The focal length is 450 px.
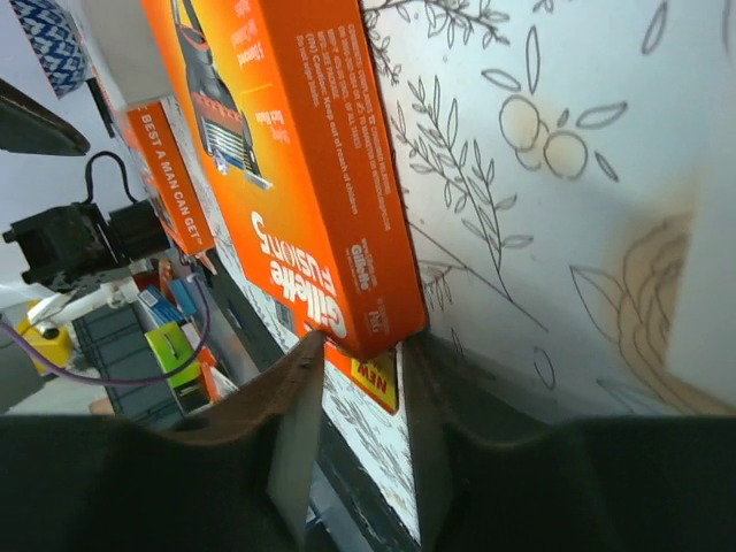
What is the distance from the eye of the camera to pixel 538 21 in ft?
0.23

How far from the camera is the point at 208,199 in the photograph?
32.7 centimetres

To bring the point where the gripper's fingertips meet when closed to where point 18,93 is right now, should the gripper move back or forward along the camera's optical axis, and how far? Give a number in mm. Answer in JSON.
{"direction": "forward", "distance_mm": 30}

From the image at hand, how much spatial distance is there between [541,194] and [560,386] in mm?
45

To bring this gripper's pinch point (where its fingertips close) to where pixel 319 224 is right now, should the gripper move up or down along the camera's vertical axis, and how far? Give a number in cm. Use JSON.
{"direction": "up", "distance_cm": 3.3}

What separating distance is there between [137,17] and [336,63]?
19.6cm

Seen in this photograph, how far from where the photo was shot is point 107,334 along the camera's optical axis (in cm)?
263.4

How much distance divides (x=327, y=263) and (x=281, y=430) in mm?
54

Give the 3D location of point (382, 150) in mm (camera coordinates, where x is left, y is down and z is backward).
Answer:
(-3, -32, -111)

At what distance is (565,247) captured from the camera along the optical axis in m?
0.08

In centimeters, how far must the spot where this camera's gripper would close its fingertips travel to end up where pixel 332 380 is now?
11.2

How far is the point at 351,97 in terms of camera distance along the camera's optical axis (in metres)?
0.10

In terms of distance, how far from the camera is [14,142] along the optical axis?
7.73 inches

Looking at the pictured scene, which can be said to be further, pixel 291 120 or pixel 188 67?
pixel 188 67

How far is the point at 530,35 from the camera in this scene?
0.234ft

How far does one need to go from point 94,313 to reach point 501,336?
3108 mm

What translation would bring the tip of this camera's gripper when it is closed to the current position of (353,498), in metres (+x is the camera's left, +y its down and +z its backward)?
(0.010, 0.151, -0.203)

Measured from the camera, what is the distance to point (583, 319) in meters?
0.09

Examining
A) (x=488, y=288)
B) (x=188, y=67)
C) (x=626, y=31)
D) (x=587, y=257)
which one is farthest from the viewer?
(x=188, y=67)

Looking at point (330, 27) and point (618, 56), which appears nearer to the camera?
point (618, 56)

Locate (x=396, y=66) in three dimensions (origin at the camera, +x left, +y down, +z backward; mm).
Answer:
(-6, -48, -101)

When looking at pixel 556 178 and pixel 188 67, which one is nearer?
pixel 556 178

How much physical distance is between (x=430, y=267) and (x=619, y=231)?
0.06 meters

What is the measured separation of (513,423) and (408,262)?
0.193ft

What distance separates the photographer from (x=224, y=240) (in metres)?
0.34

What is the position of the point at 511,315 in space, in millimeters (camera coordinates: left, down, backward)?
(-33, 8, -104)

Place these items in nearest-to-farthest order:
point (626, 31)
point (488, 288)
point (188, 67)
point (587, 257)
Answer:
point (626, 31) → point (587, 257) → point (488, 288) → point (188, 67)
